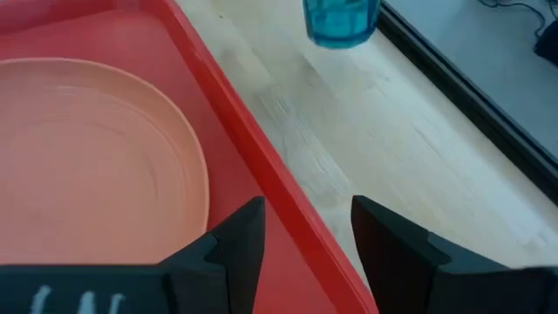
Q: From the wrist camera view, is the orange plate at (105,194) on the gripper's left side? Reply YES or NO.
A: YES
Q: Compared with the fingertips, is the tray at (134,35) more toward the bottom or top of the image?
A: Top
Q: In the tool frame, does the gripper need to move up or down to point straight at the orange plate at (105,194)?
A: Down
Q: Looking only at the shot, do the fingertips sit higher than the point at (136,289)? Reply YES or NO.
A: YES
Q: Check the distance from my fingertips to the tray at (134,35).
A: Approximately 280 mm
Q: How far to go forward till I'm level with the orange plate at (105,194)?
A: Approximately 85 mm
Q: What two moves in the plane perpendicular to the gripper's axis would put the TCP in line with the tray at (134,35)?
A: 160 mm to the left, 74 mm up
